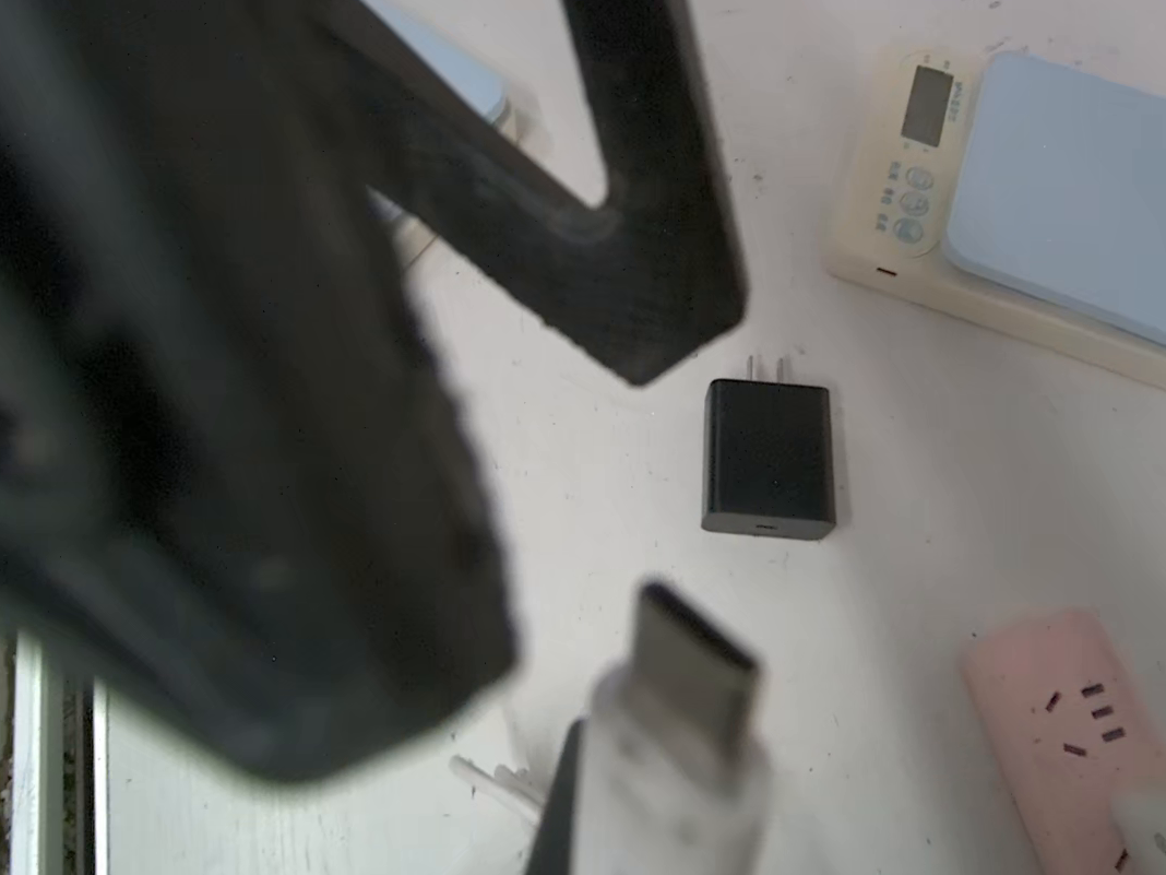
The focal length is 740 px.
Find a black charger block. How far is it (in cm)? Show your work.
Location: (766, 421)
Opposite edges: (705, 457), (831, 461)
Apparent size = √((831 - 705)² + (461 - 457)²) = 126 px
True size ≈ 4.6 cm
Depth = focal length × true size / apparent size = 740 × 4.6 / 126 = 27.0 cm
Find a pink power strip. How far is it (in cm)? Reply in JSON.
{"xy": [1072, 735], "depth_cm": 23.6}
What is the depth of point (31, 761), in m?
0.248
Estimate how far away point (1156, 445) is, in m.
0.308
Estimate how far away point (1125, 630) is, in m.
0.277
